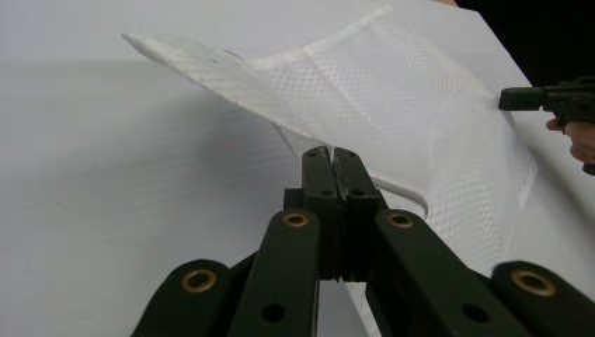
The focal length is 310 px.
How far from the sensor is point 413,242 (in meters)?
0.068

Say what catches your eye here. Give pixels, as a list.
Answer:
- mesh bag (392, 90)

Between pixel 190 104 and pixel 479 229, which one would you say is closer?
pixel 190 104

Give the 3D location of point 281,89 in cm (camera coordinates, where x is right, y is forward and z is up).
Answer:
(-1.3, 24.3, 6.3)

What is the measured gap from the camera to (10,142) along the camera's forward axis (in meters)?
0.147

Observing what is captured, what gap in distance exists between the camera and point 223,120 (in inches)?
8.05

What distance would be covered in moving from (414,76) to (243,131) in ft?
0.772

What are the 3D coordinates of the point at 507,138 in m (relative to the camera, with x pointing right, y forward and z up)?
(0.265, 0.382, 0.038)

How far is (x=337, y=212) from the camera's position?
8.5 cm

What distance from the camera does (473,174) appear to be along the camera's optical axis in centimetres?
31.2

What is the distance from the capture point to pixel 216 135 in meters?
0.197

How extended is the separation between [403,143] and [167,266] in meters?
0.221

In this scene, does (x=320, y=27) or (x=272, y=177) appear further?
(x=320, y=27)

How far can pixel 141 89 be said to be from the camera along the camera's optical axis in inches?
7.43

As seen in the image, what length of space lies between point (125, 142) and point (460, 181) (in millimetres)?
286

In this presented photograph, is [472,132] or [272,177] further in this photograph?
[472,132]

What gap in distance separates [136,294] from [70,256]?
0.034 meters

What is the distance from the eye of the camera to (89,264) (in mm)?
137
